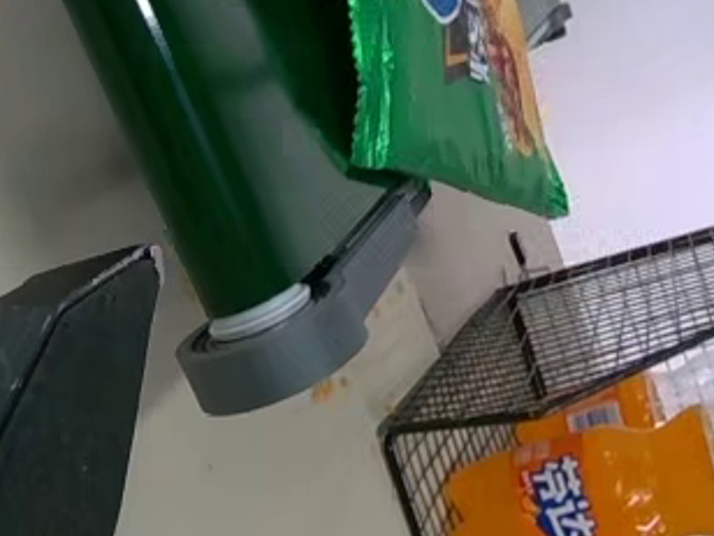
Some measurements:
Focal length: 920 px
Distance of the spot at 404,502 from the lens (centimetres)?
~36.6cm
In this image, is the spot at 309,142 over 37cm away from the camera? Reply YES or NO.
NO
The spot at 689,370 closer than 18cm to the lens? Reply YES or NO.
NO
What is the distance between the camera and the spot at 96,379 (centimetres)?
~8.6cm
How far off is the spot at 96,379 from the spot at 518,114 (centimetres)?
~28.4cm
